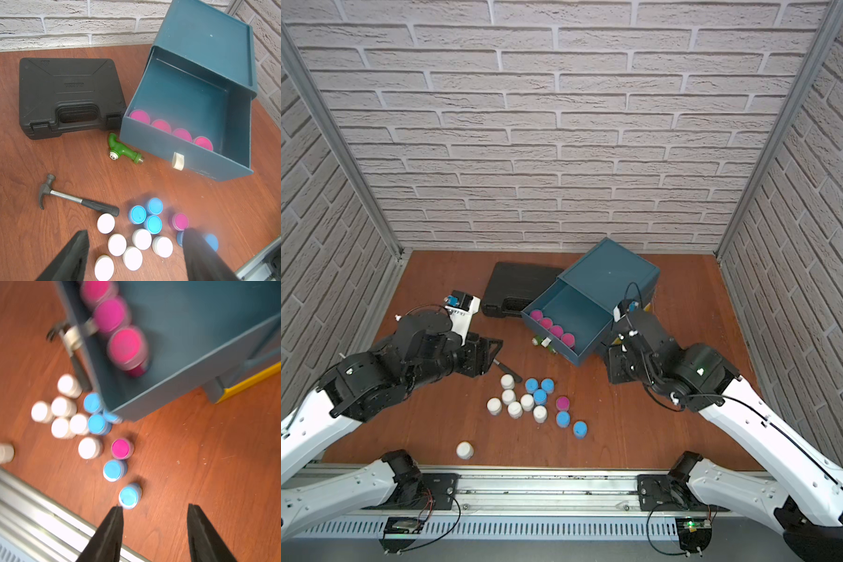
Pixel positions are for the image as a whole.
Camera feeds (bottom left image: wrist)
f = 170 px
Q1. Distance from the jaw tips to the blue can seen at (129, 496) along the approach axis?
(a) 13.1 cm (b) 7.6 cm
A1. (a)

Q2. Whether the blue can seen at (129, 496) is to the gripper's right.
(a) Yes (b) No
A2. (b)

